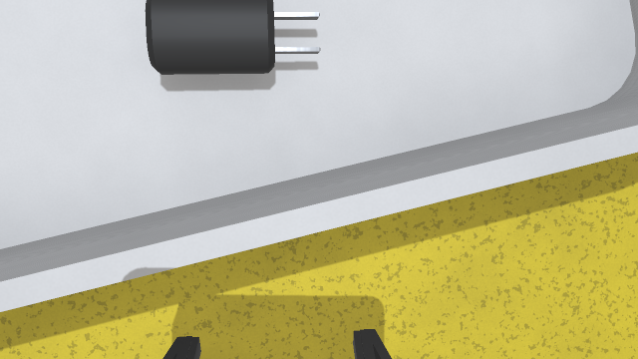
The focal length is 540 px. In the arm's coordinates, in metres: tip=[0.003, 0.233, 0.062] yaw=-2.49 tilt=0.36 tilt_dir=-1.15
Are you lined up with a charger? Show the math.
Charger: at (216, 36)
Spot straight below the gripper: (271, 278)
Gap right in the picture ≈ -0.015 m
Gap up in the picture ≈ 0.094 m
Picture right, in the arm's axes = (cos(yaw), sin(yaw)) = (cos(-2.49), sin(-2.49)) = (-0.795, -0.606)
Picture up, in the arm's axes = (-sin(yaw), cos(yaw)) = (0.606, -0.795)
Move = gap right × picture right + gap up × picture up = -0.015 × (-0.795, -0.606) + 0.094 × (0.606, -0.795) = (0.069, -0.066) m
New position = tip + move = (0.003, 0.233) + (0.069, -0.066) = (0.072, 0.167) m
Distance to move = √(0.069² + (-0.066)²) = 0.095 m
Lined up (within 0.02 m)? 0.095 ≥ 0.02, so no
